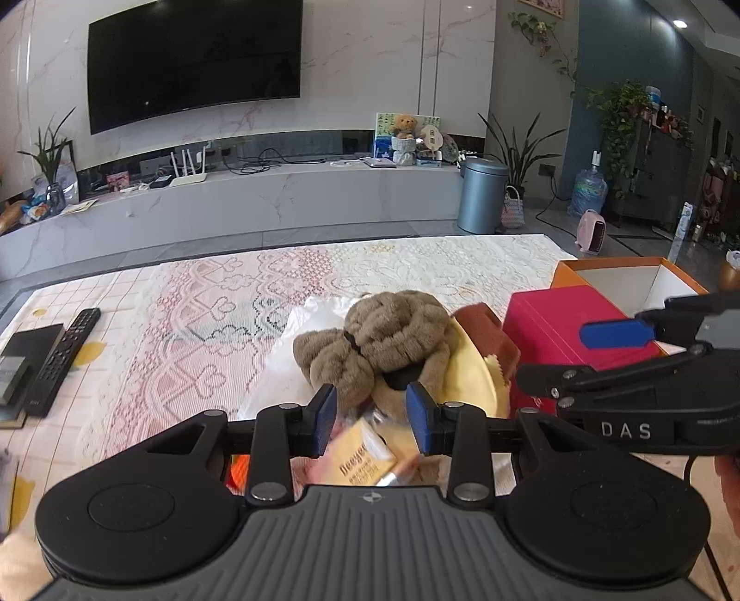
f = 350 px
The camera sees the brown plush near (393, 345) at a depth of 24.8 cm.
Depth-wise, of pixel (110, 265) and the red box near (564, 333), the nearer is the red box near (564, 333).
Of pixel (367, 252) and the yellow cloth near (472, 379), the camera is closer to the yellow cloth near (472, 379).
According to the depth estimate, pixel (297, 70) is 137.2 cm from the camera.
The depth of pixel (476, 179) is 163.0 cm.
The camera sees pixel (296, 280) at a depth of 51.5 cm.
